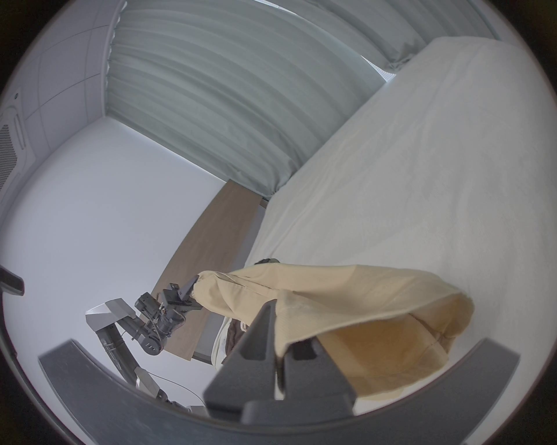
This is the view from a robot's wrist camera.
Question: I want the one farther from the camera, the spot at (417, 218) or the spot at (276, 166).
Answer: The spot at (276, 166).

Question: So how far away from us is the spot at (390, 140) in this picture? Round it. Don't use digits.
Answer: Thirty-seven centimetres.

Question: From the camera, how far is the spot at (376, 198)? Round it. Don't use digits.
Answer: Thirty-four centimetres.

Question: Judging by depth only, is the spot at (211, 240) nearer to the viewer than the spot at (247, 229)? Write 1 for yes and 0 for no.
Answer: 1

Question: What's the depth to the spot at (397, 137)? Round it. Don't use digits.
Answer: Thirty-five centimetres.

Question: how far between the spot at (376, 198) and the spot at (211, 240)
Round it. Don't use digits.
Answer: One hundred eight centimetres.

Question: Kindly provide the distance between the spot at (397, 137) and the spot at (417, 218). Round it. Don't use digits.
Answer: Thirty-one centimetres.

